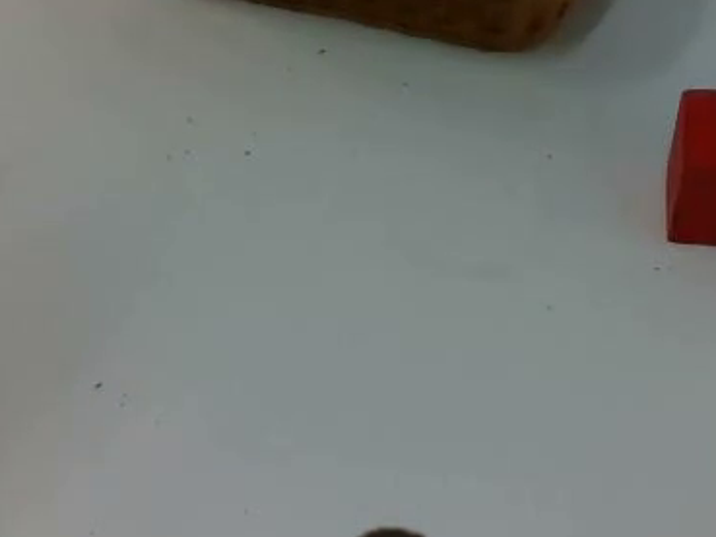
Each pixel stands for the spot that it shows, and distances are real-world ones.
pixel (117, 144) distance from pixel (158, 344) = 13.1 centimetres
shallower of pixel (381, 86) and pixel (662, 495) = pixel (662, 495)
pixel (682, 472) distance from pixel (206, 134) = 28.2 centimetres
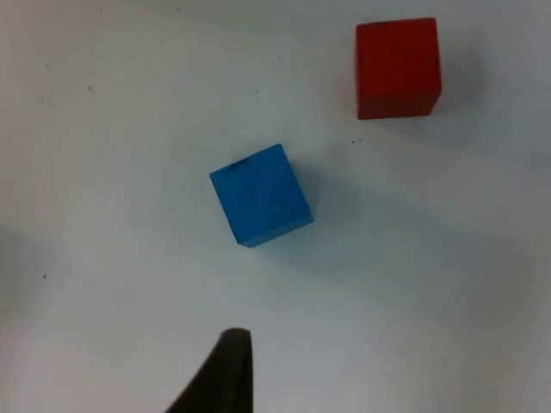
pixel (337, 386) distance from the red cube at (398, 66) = 21.3 centimetres
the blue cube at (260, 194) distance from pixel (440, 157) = 13.3 centimetres
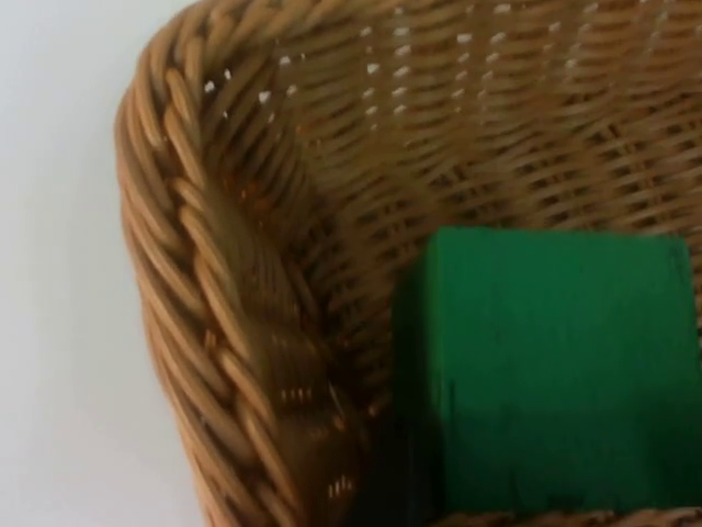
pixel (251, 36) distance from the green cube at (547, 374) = 8.3 centimetres
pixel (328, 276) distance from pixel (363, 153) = 3.2 centimetres
